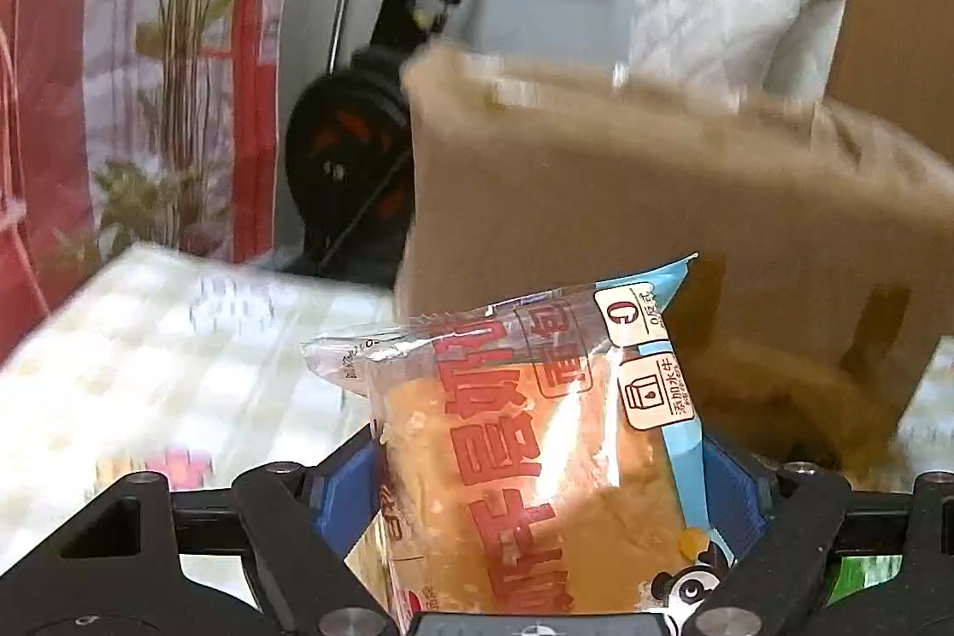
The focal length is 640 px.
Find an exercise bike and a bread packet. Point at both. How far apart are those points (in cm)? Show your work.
Exercise bike: pixel (346, 148), depth: about 132.7 cm
Bread packet: pixel (536, 430), depth: about 12.8 cm
Difference across the image: about 53.8 cm
Depth difference = 132.7 - 12.8 = 119.9 cm
Distance = sqrt(difference across the image^2 + depth difference^2) = sqrt(53.8^2 + 119.9^2) = 131.4 cm
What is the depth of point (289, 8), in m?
1.377
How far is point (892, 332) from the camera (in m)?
0.308
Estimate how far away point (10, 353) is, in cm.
68.8
